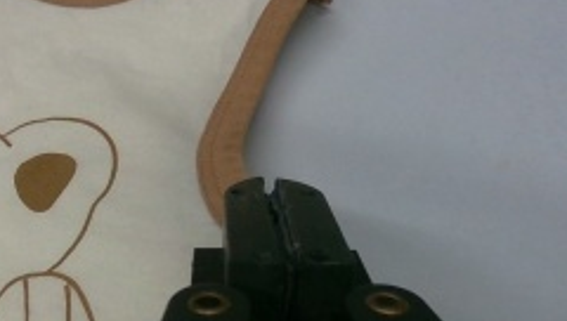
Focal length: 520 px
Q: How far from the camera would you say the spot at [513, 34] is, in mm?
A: Roughly 192 mm.
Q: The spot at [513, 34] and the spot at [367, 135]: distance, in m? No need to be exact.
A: About 0.07 m, straight-line.
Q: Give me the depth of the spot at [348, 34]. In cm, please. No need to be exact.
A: Looks like 19 cm.
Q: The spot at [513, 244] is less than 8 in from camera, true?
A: Yes.
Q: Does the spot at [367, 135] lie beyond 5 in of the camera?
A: Yes.
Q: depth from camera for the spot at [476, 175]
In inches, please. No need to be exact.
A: Approximately 6 in.
